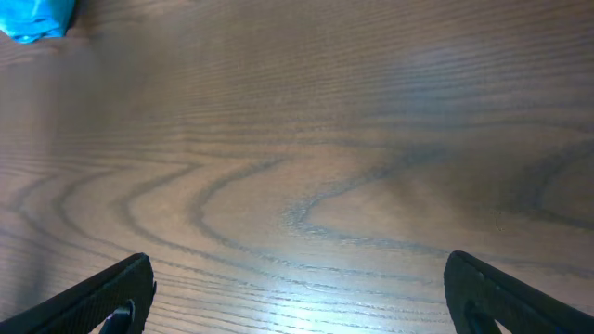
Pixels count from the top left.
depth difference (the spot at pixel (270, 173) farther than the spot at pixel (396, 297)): 2.1 in
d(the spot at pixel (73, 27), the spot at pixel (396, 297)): 20.1 in
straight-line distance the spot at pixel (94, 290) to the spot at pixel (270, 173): 6.8 in
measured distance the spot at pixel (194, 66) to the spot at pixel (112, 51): 5.6 in
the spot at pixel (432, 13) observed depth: 8.3 in
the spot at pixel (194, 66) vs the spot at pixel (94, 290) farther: the spot at pixel (194, 66)
